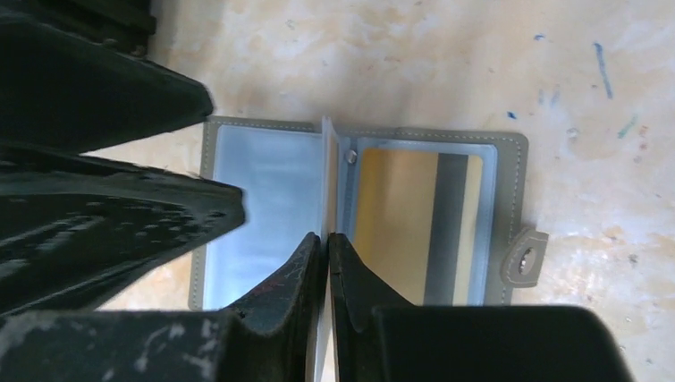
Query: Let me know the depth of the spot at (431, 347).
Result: Approx. 3.2 centimetres
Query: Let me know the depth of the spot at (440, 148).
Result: Approx. 18.2 centimetres
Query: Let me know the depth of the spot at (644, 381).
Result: Approx. 15.6 centimetres
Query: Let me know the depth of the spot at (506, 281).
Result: Approx. 17.3 centimetres
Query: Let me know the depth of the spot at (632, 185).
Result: Approx. 15.7 centimetres
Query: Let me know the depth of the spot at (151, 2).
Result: Approx. 23.9 centimetres
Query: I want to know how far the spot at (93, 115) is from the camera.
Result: Approx. 12.0 centimetres
